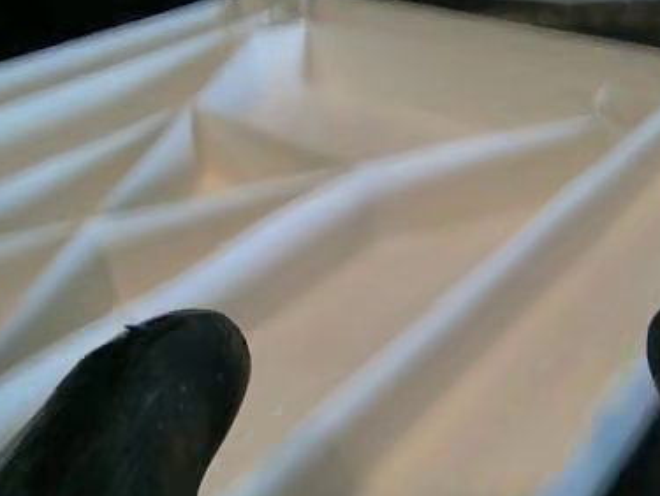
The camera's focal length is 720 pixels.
In camera coordinates, the spot at pixel 372,136 has a depth of 12.8 in.
The 3D distance between the spot at pixel 386,259 and the spot at pixel 456,350 comes to 2.3 in.
The depth of the spot at pixel 456,350 is 7.9 in.
Between the spot at pixel 189,101 and the spot at pixel 550,313, the distance is 9.3 in.
Relative to the camera, the spot at pixel 92,475 sits at a depth of 2.6 in.
In camera coordinates, the spot at pixel 421,320 has a depth of 8.1 in.
